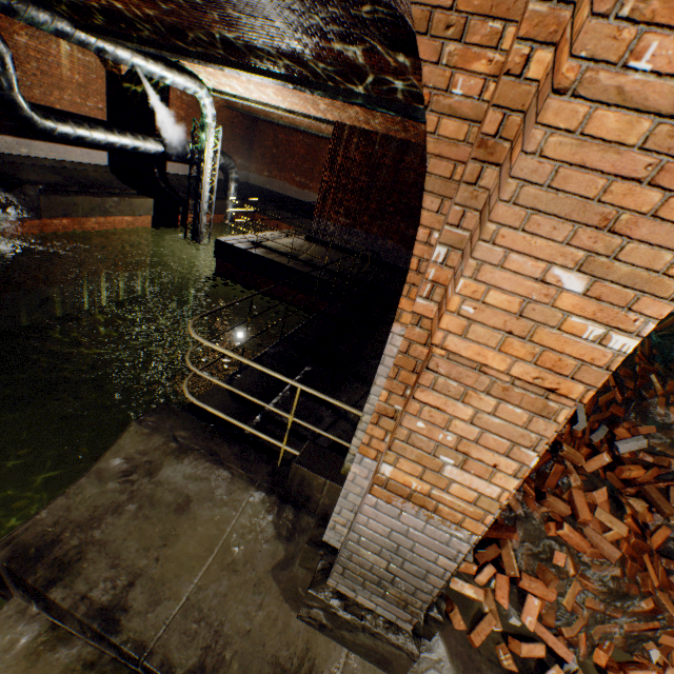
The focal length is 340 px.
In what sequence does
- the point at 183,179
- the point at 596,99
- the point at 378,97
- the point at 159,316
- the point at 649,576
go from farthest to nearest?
the point at 183,179 > the point at 159,316 > the point at 378,97 > the point at 649,576 > the point at 596,99

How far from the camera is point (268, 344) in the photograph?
12258mm

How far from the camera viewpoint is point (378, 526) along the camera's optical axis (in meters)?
2.16

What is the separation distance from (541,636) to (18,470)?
10988mm

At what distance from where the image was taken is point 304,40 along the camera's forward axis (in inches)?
208

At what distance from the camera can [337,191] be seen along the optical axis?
11805 mm

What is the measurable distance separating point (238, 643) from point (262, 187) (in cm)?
2446

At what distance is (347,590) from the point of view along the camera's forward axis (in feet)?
8.12

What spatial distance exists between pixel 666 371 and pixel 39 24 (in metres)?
13.4

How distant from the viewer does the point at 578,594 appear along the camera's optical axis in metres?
3.33

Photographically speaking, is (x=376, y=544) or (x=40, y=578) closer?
(x=376, y=544)

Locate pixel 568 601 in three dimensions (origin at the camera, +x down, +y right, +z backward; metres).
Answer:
(2.53, 2.21, -3.21)

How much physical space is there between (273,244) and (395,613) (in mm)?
11434

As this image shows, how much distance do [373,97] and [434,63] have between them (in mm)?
5648

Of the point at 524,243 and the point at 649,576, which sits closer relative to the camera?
the point at 524,243

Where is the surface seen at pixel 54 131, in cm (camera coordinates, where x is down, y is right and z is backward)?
(-595, -817, -973)

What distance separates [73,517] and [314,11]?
6235 millimetres

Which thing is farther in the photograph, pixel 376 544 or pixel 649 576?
pixel 649 576

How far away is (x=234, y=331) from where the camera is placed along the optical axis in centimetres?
1256

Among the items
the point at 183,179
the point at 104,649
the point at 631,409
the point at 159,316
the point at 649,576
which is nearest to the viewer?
the point at 104,649

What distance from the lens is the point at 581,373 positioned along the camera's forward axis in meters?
1.42

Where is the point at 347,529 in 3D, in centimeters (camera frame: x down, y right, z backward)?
(152, 8, -267)

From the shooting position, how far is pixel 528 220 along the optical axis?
1.19 meters
